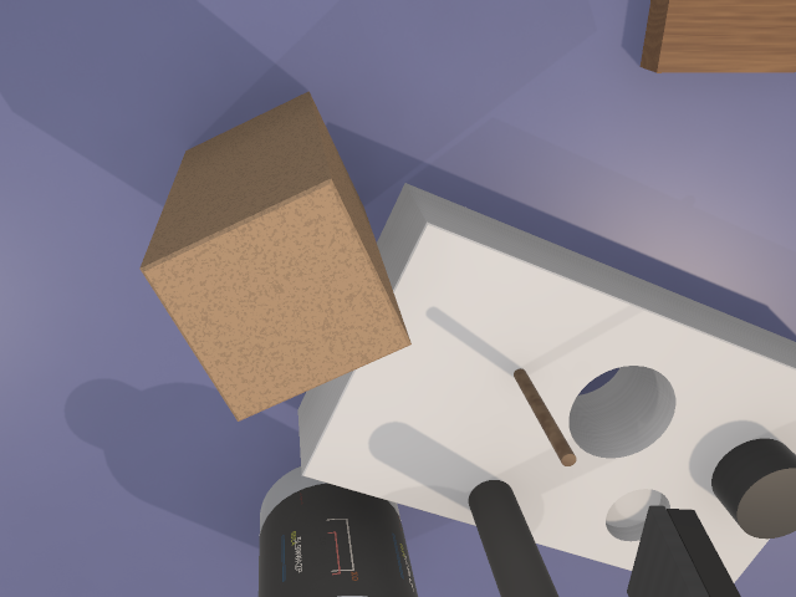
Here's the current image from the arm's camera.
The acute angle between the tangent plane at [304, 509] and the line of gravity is 0°.
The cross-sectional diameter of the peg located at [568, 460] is 0.2 inches.
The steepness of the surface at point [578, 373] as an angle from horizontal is 0°.
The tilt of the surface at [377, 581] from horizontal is 90°.
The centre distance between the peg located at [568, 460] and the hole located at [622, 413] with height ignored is 1.7 inches.
